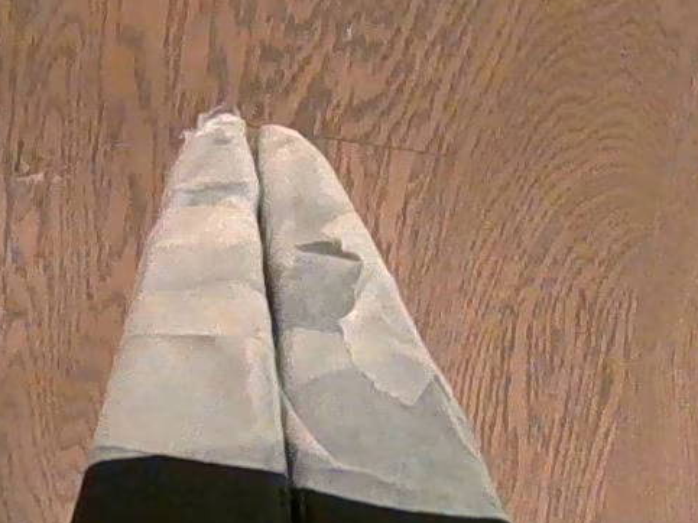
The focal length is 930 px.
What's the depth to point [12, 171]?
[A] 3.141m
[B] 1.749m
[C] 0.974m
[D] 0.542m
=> D
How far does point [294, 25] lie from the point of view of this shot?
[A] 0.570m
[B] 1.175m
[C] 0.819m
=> A
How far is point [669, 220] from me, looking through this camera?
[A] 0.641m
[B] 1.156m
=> A
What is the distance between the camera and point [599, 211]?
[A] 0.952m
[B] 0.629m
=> B
